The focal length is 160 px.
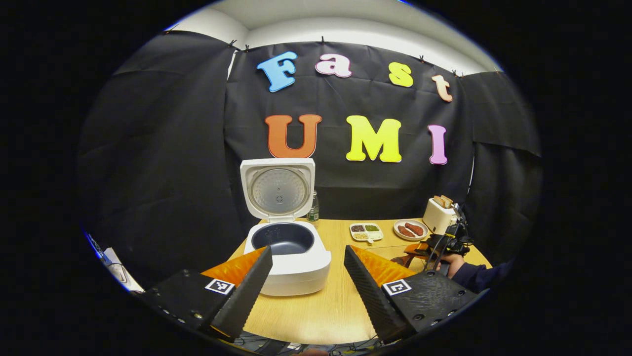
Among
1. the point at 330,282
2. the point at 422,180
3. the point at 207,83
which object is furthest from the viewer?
the point at 422,180

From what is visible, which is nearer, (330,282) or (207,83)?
(330,282)

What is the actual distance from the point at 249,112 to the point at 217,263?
1057 millimetres

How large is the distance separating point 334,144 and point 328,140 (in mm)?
40

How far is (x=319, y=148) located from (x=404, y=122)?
21.86 inches

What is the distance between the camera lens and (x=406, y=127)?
78.8 centimetres

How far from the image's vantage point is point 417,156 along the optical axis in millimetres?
810

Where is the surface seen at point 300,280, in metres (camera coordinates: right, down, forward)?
(-0.033, 0.257, 0.289)

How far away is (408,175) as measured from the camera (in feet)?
2.76

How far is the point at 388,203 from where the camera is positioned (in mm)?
891

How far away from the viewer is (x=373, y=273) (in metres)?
0.09

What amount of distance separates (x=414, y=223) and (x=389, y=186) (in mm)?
296

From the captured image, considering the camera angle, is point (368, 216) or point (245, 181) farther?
point (368, 216)

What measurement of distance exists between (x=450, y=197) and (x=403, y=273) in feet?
3.65

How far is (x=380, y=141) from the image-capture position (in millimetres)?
812

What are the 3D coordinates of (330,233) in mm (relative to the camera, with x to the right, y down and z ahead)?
(66, 272, 669)

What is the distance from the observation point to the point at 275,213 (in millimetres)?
517

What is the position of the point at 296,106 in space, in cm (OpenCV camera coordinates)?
(-10.4, -46.3, 77.7)

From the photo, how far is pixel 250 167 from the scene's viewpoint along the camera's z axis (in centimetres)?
42.4

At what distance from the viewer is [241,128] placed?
0.79 metres

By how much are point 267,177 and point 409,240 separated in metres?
0.66

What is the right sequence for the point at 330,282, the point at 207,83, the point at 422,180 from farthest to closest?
the point at 422,180 > the point at 207,83 > the point at 330,282

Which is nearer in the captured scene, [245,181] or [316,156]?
[245,181]
